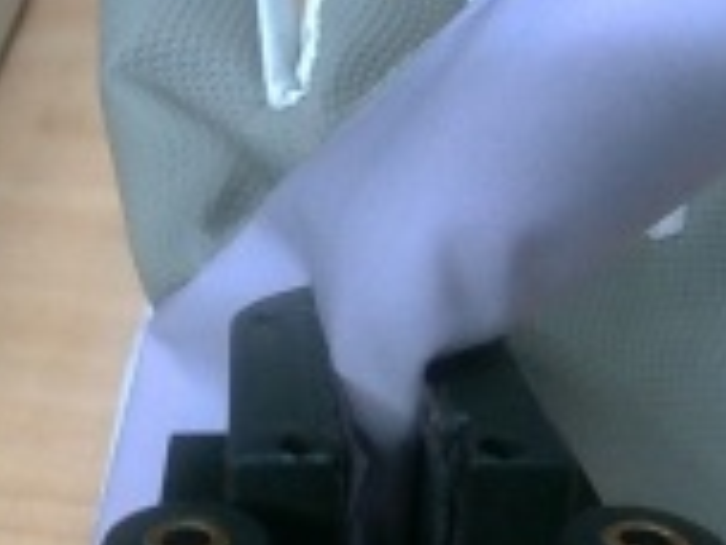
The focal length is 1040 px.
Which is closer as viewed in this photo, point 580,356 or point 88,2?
point 580,356

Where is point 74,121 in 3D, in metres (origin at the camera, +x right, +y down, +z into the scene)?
(-0.077, -0.040, 0.273)

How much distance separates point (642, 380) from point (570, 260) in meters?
0.05

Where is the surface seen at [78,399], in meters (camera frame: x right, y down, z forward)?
(-0.064, 0.029, 0.228)

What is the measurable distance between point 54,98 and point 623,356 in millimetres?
192

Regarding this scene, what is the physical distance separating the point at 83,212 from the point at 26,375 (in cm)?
4.5

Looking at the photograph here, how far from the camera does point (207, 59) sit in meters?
0.13

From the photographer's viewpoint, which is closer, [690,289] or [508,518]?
[508,518]

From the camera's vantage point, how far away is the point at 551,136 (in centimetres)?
8.4

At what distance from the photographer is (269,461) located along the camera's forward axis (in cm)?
7.4

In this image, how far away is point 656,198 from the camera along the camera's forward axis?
89 millimetres

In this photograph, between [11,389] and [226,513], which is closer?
[226,513]

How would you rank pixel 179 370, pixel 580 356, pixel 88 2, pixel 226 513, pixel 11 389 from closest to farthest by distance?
pixel 226 513 → pixel 179 370 → pixel 580 356 → pixel 11 389 → pixel 88 2

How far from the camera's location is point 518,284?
0.296 feet

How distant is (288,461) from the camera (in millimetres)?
75

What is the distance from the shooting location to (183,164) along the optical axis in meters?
0.13

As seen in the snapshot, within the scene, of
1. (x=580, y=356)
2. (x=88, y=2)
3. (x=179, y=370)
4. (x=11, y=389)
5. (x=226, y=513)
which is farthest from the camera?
(x=88, y=2)

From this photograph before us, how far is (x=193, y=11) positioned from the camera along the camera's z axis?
0.13m

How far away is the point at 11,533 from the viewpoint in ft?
0.71

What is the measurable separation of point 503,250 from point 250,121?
2.00 inches

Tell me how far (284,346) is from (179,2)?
60 millimetres

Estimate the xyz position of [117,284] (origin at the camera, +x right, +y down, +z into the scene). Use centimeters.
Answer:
(-5.8, 0.3, 24.1)
